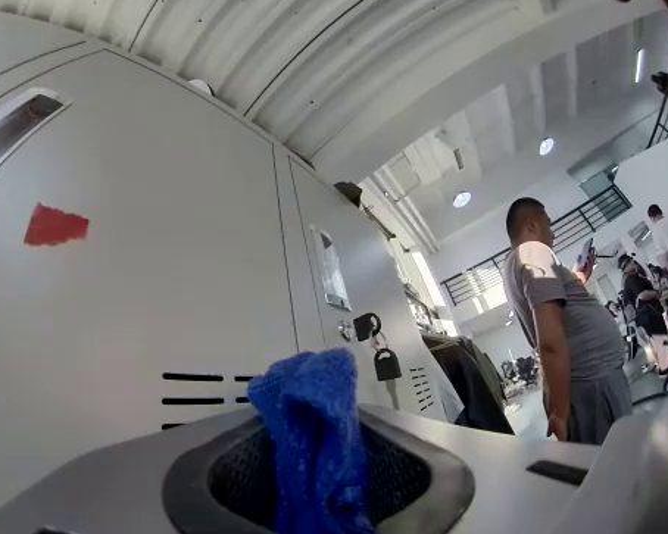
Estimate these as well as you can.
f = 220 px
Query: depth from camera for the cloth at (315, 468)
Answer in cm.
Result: 5.8 cm
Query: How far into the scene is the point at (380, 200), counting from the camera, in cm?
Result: 445.1 cm
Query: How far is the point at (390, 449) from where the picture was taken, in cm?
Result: 5.9 cm
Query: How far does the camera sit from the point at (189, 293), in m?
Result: 0.101 m
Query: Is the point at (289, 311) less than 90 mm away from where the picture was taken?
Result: No
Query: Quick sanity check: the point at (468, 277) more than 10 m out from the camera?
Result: No
